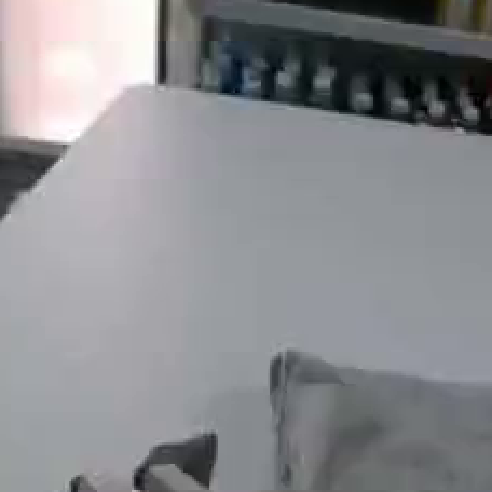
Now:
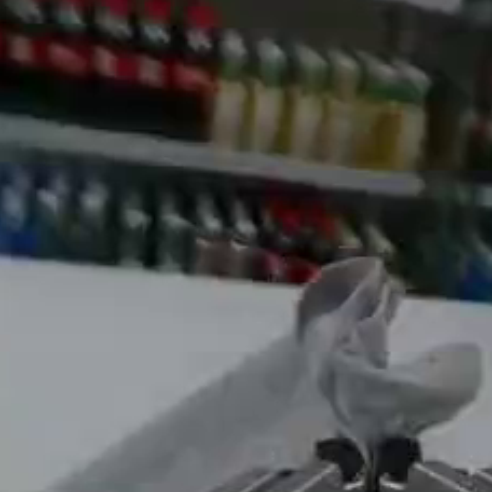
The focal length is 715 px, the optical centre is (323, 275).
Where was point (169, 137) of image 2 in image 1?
[400, 18]
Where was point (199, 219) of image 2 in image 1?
[424, 102]
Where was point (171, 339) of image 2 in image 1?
[436, 183]
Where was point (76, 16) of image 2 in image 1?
out of view
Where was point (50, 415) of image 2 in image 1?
[340, 232]
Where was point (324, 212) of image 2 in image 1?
out of view
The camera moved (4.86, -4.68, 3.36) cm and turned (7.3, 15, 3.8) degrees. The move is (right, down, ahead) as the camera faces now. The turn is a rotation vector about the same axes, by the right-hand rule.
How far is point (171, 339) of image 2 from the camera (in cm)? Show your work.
In image 1: (436, 183)
Lens distortion: small
With the camera's turn undone = (436, 183) rotated by (-7.3, -15, -3.8) degrees = (244, 274)
Parallax in x = 244 − 171 = 73 px
Pixels from centre = 244 − 323 = -79 px
Depth = (focal length × move right − pixels from centre × move ahead) ÷ parallax = (715 × 4.86 − (-79) × 3.36) ÷ 73 = (3474.9 − (-265.44)) ÷ 73 = 3740.34 ÷ 73 = 51.2 cm
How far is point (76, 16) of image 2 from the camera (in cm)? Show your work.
In image 1: out of view, so can't triangulate
Estimated depth ≈ 120.9 cm
